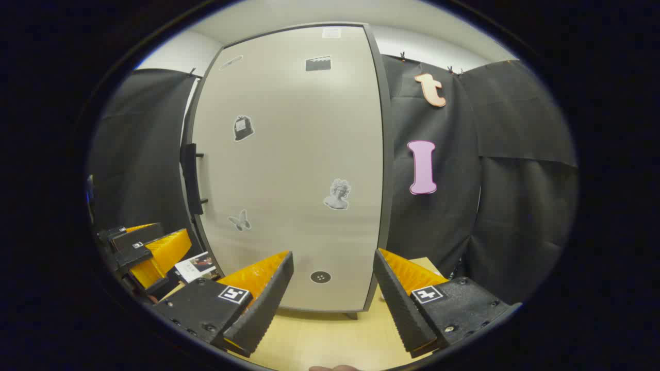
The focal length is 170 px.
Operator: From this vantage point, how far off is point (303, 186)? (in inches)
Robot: 10.1 inches from the camera.
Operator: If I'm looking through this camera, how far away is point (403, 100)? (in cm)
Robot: Point (403, 100) sits about 74.4 centimetres away.
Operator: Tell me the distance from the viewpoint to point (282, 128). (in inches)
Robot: Estimated at 9.4 inches.
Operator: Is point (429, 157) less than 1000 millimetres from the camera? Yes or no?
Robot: Yes.
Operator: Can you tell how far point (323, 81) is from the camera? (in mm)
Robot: 221 millimetres.
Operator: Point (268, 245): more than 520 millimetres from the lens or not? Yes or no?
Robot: No.
